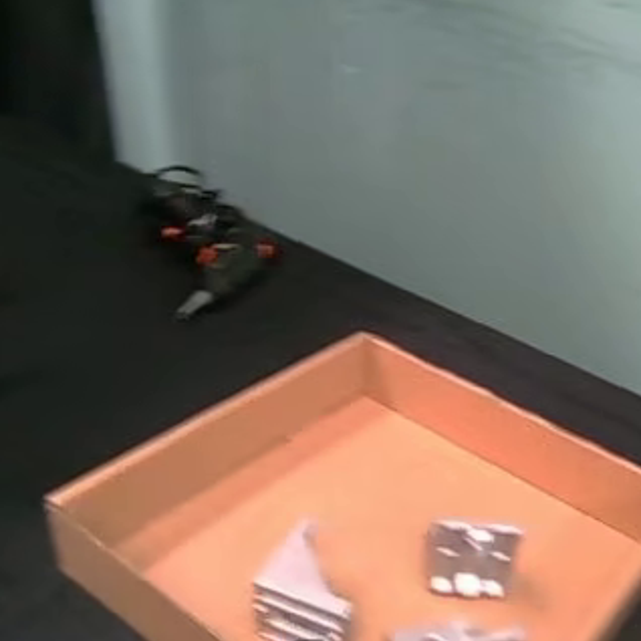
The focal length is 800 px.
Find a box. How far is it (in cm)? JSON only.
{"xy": [164, 488], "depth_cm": 36.0}
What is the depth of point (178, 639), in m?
0.292
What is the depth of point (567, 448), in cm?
40.2
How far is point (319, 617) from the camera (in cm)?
29.5
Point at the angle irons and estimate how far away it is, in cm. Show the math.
Pixel: (472, 561)
Edges: (427, 557), (515, 563)
Apparent size = √((515 - 427)² + (563 - 557)²) = 88 px
True size ≈ 3.8 cm
Distance from the camera = focal length · true size / apparent size = 800 · 3.8 / 88 = 34.5 cm
